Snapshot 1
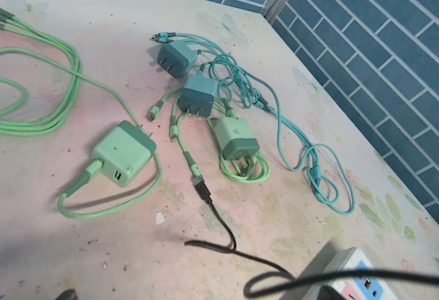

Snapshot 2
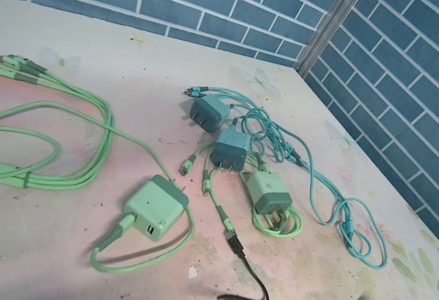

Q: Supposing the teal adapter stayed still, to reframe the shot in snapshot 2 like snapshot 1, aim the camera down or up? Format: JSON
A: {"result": "down"}
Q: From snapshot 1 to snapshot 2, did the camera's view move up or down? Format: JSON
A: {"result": "up"}
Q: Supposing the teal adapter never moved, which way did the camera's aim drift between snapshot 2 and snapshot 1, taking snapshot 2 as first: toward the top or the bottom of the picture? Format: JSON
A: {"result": "the bottom"}
